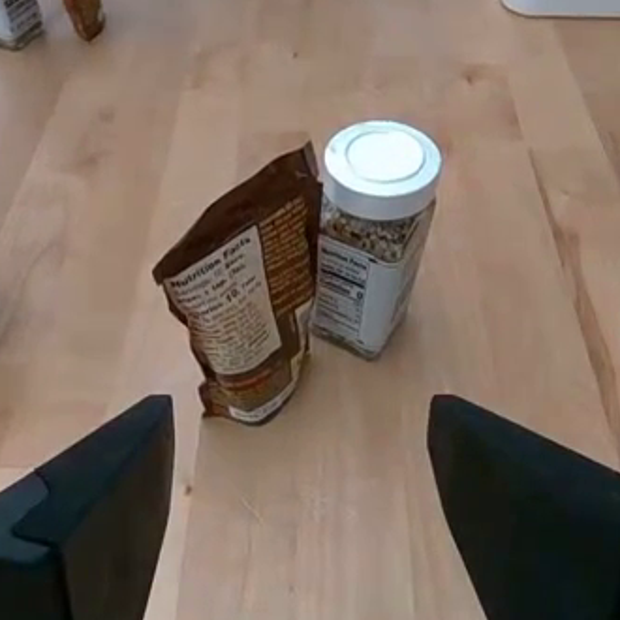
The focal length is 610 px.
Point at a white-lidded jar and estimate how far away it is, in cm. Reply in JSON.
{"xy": [382, 160], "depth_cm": 23.0}
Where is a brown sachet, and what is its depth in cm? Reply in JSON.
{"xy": [235, 269], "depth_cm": 22.1}
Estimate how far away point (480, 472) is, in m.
0.087
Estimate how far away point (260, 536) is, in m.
0.255
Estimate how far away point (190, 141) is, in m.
0.412
